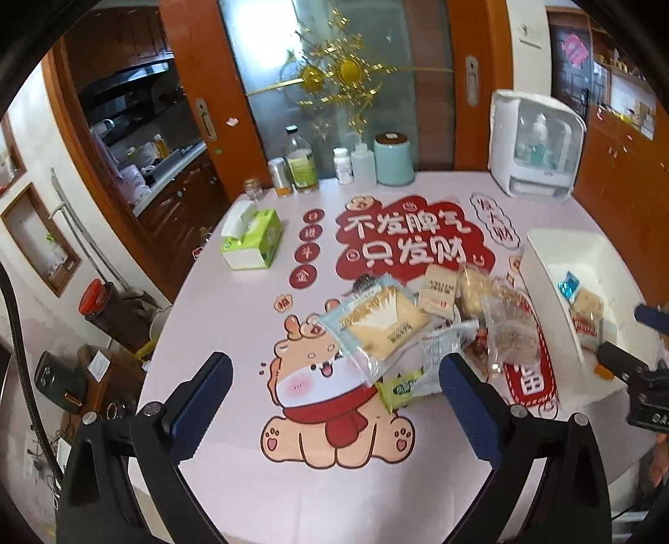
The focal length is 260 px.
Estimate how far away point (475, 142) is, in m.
0.622
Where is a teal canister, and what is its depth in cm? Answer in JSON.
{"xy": [393, 161], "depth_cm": 61.0}
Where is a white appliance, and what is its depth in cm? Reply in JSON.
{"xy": [530, 168], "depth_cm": 46.5}
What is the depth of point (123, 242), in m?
0.968
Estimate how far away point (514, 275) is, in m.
0.408
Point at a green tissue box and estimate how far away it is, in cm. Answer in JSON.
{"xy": [251, 252], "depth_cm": 50.1}
